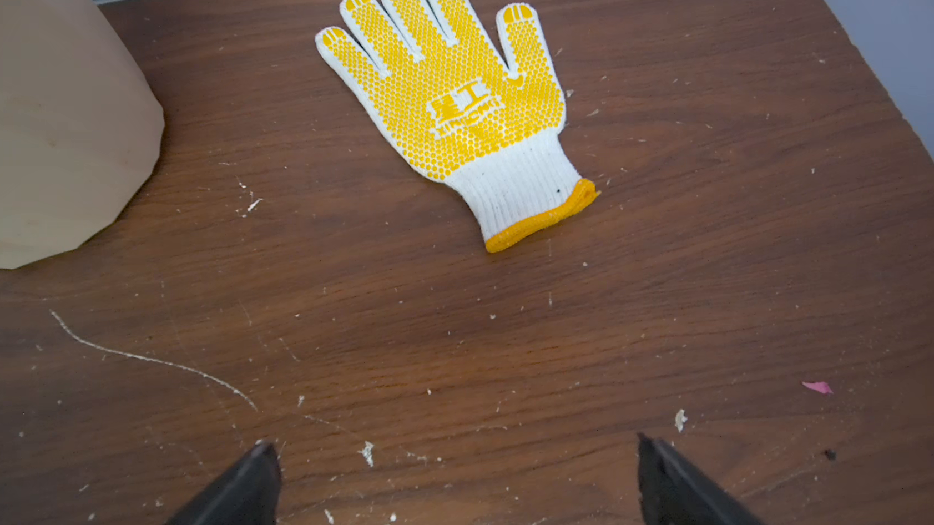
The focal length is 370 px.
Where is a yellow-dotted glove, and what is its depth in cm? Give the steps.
Pixel: (468, 112)
Opposite edges: (400, 153), (544, 40)
Span in pixels = √((544 − 400)² + (153 − 40)²) = 183 px
Actual span ≈ 13.3 cm
Distance = focal length × actual span ÷ span in pixels = 370 × 13.3 ÷ 183 = 26.9 cm
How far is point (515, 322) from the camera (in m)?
0.213
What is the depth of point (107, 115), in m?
0.203
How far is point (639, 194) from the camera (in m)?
0.237
